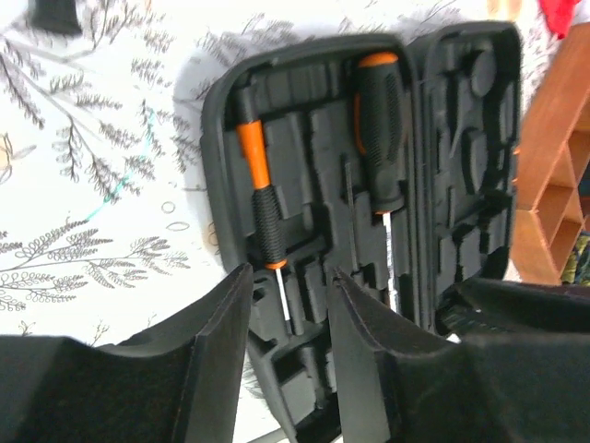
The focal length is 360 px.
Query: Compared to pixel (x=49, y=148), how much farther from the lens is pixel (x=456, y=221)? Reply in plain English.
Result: Depth-wise, pixel (x=456, y=221) exceeds pixel (x=49, y=148) by 19.4 cm.
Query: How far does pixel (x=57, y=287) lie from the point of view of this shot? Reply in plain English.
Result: The distance from the camera to pixel (x=57, y=287) is 15.4 cm.
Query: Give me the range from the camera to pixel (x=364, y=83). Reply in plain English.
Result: Pixel (x=364, y=83) lies at roughly 20.5 cm from the camera.
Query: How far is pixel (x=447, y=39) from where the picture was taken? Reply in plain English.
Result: The camera sees pixel (x=447, y=39) at a depth of 24.7 cm.
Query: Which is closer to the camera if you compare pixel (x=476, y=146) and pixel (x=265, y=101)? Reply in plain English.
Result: Between pixel (x=476, y=146) and pixel (x=265, y=101), the lens is nearest to pixel (x=265, y=101).
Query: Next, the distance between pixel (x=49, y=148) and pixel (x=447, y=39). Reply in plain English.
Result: Between pixel (x=49, y=148) and pixel (x=447, y=39), the distance is 25.0 cm.
